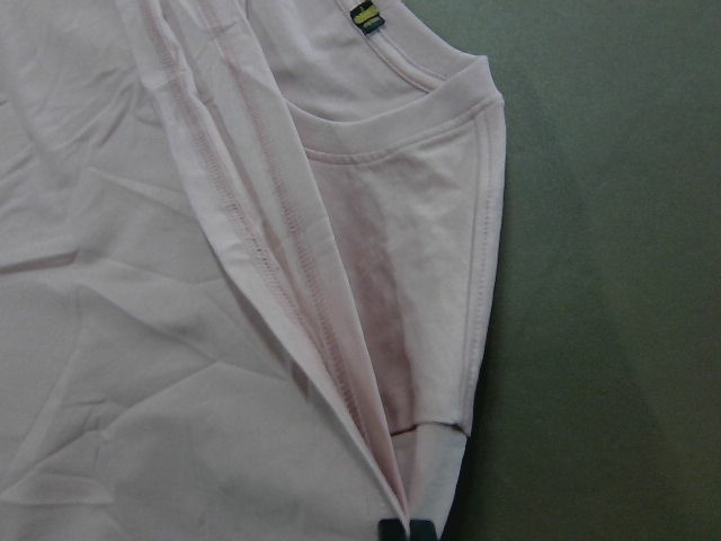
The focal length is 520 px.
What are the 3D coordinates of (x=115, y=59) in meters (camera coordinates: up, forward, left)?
(0.115, 0.286, 0.136)

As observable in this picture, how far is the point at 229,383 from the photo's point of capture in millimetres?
228

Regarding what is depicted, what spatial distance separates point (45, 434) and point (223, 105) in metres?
0.181

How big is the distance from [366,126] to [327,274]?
0.246 ft

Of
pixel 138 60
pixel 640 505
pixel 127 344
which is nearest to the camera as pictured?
pixel 640 505

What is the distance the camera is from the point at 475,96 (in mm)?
231

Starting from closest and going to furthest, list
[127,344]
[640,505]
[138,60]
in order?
1. [640,505]
2. [127,344]
3. [138,60]

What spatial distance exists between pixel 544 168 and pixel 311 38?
0.130 metres

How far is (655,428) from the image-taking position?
19.1 cm

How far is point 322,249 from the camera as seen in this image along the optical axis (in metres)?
0.219

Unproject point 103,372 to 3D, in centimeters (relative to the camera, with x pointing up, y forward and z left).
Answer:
(-5.0, 24.9, 12.4)

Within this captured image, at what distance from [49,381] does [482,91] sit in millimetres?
248

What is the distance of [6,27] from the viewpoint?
31.4 cm

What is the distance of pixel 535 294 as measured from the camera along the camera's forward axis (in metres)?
0.210

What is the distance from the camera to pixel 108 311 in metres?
0.255

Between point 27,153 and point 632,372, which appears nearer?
point 632,372

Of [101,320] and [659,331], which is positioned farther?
[101,320]

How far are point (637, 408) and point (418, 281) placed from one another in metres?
0.095

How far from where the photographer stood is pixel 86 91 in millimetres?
287

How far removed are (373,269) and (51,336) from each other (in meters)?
0.167

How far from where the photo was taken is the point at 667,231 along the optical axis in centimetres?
20.3

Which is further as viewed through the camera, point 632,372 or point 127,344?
point 127,344

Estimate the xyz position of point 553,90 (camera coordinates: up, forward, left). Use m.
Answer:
(0.077, 0.225, -0.083)
